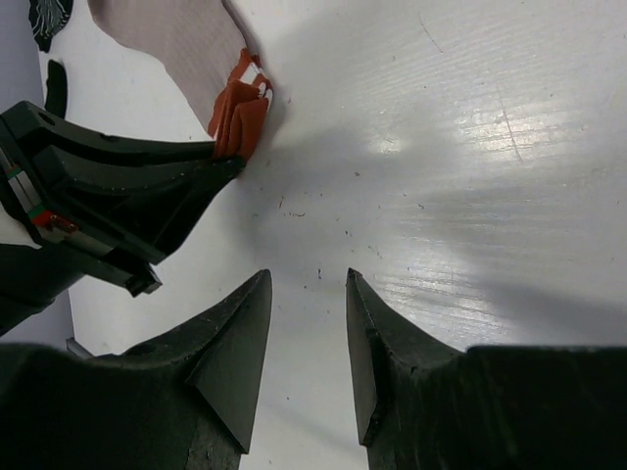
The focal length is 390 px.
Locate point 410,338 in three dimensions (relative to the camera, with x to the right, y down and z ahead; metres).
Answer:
(0.020, 0.023, 0.084)

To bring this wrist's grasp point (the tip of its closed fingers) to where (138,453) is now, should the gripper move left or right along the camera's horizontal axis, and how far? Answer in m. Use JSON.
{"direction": "left", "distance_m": 0.020}

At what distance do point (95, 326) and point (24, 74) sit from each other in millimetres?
457

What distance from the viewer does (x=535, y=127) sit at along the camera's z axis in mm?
138

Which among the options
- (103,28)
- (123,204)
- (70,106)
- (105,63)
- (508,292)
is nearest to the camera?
(508,292)

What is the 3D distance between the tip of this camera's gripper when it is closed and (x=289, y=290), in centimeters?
9.9

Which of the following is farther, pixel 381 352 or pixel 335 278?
pixel 335 278

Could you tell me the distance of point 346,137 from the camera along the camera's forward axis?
20.0 centimetres

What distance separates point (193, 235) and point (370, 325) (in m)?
0.266

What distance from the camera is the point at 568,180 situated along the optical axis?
132 millimetres

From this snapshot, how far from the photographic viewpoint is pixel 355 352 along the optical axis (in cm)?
11.2

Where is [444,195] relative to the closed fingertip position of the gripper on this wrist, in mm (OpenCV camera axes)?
(58, -35, 16)

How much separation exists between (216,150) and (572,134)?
0.191 meters

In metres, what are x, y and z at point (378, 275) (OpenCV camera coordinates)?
(0.029, 0.022, 0.195)

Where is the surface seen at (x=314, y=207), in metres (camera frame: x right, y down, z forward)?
(-0.004, -0.015, 0.221)

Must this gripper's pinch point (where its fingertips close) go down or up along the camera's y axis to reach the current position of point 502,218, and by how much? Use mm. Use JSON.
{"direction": "up", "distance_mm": 24}

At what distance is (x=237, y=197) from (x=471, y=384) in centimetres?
25.6

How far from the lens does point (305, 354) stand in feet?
0.796

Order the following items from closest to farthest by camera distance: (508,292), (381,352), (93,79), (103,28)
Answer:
(381,352), (508,292), (103,28), (93,79)

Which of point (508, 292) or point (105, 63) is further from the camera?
point (105, 63)

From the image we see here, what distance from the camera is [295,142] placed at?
22.7cm

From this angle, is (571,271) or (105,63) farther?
(105,63)

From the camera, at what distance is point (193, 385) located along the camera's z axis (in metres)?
0.065

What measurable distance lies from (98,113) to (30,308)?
0.353 m

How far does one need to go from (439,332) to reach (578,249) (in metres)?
0.068

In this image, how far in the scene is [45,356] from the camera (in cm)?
3.6

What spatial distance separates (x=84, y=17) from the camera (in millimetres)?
461
